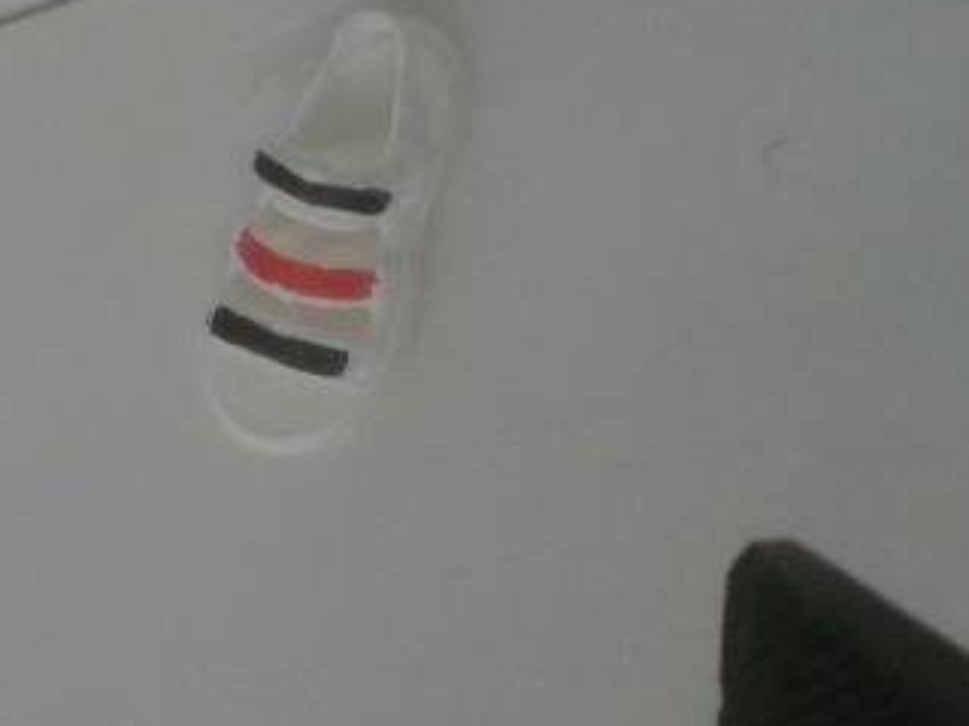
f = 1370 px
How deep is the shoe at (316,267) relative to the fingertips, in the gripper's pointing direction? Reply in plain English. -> The forward offset of the shoe at (316,267) from the gripper's fingertips along the gripper's pointing direction is 243 mm.
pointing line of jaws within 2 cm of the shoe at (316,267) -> Nope
